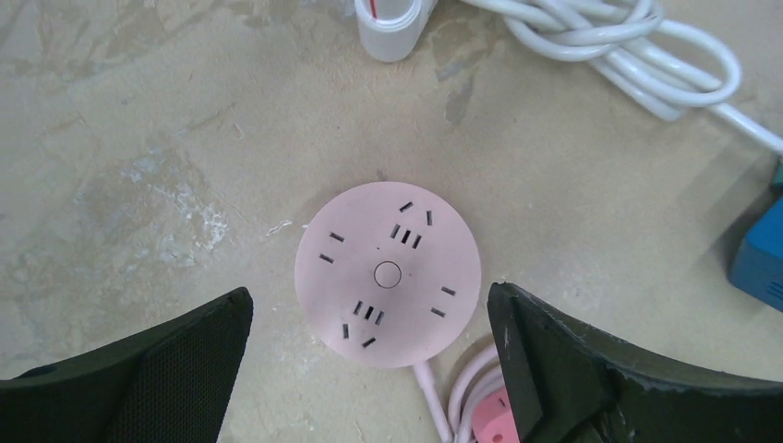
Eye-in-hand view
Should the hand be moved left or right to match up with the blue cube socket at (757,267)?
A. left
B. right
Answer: B. right
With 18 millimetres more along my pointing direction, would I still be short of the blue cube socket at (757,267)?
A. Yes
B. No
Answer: A. Yes
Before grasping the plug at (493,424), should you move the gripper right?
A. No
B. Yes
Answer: B. Yes
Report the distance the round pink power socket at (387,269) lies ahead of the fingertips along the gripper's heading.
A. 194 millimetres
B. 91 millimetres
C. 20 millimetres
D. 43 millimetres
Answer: D. 43 millimetres
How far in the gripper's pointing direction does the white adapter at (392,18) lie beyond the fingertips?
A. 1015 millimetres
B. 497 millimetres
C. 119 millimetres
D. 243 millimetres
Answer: C. 119 millimetres
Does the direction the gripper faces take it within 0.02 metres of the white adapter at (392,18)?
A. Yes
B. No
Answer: B. No
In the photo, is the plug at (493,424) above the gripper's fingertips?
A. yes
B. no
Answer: B. no
